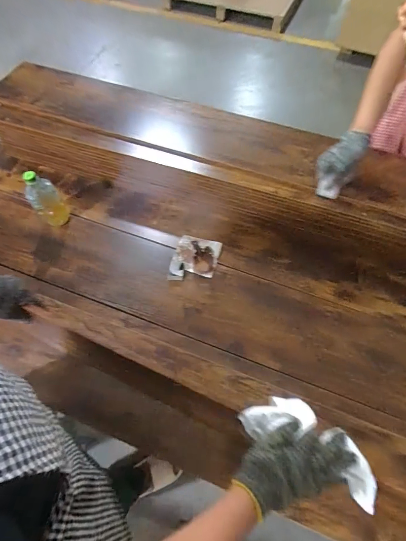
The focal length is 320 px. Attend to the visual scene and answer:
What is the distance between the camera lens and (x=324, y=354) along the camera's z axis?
826 mm

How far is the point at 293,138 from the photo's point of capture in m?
0.939

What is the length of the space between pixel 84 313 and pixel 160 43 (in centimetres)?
229.7

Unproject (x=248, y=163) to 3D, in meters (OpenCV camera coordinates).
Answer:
(0.132, -0.316, 0.923)

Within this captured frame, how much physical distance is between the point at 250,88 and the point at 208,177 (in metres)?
1.539

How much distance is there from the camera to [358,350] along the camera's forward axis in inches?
32.71

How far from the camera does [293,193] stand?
0.873m

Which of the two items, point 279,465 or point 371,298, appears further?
point 371,298

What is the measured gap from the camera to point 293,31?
81.92 inches

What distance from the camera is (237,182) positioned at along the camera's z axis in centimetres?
89.5

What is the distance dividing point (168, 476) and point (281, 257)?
881 mm

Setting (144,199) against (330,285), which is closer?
(330,285)

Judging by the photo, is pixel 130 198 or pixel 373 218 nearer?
pixel 373 218

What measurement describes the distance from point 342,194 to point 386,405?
531 millimetres

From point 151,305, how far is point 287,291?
38.3 centimetres

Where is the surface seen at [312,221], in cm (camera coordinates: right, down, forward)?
(31.5, -14.1, 91.0)

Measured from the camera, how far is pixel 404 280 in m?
0.909

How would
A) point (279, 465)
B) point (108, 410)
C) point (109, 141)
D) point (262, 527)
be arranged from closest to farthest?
1. point (279, 465)
2. point (108, 410)
3. point (109, 141)
4. point (262, 527)

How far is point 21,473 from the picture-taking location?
0.247m

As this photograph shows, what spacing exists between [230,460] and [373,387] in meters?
0.393

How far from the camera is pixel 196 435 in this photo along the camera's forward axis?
722 mm

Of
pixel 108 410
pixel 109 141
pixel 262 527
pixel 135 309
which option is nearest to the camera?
pixel 108 410

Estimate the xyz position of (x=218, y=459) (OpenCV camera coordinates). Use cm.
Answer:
(3.2, 40.6, 69.6)
